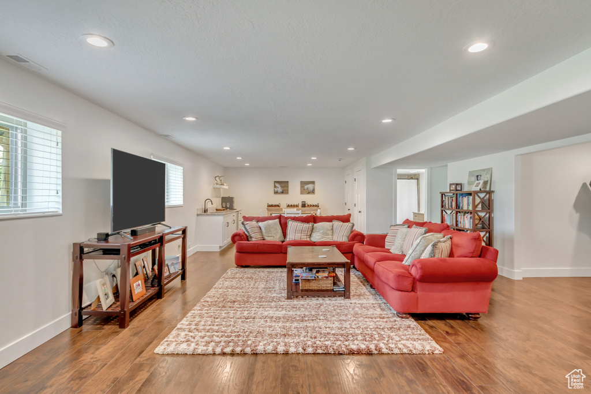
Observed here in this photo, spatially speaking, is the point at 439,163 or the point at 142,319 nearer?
the point at 142,319

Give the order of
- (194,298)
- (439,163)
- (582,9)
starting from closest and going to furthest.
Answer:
(582,9) → (194,298) → (439,163)

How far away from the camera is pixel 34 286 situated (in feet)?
7.71

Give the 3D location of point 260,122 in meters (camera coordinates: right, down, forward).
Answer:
(-0.48, -1.03, 3.75)

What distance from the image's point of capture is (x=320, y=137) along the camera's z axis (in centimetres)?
468

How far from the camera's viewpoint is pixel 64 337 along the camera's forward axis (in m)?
2.51

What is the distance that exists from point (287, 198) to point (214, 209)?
2796 mm

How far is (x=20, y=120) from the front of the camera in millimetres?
2307

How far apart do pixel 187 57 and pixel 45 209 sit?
195 centimetres

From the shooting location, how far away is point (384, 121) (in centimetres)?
372

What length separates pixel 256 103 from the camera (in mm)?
3006

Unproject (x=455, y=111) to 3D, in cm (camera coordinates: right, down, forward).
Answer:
(192, -103, 326)

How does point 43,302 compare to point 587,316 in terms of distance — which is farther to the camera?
point 587,316

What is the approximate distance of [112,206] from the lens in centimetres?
289

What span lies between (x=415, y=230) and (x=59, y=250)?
4199 mm

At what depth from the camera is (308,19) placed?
1596 mm

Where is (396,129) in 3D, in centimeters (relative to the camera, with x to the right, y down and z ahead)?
(156, -104, 418)

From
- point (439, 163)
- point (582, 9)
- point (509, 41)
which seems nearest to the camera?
point (582, 9)

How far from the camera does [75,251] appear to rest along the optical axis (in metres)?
2.69

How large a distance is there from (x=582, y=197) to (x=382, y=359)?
480 cm

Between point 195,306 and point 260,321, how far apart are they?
901mm

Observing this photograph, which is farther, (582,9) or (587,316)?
(587,316)

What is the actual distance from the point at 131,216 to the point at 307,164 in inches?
240
